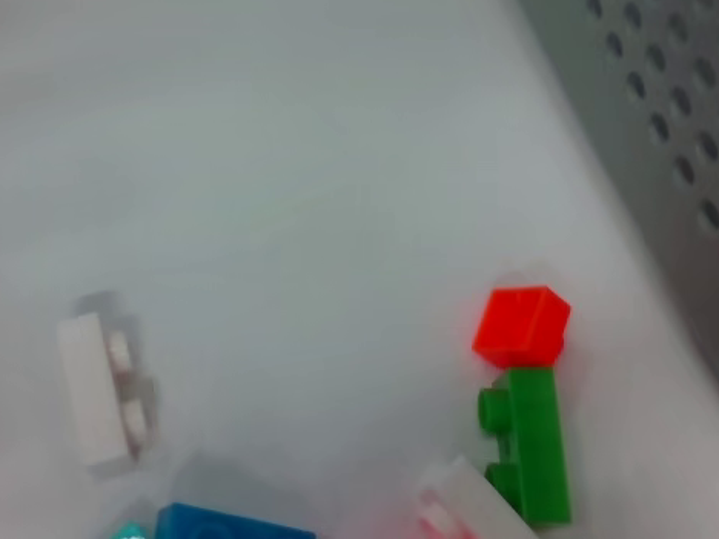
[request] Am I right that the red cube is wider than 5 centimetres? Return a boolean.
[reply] False
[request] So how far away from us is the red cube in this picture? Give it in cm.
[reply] 20.1 centimetres.
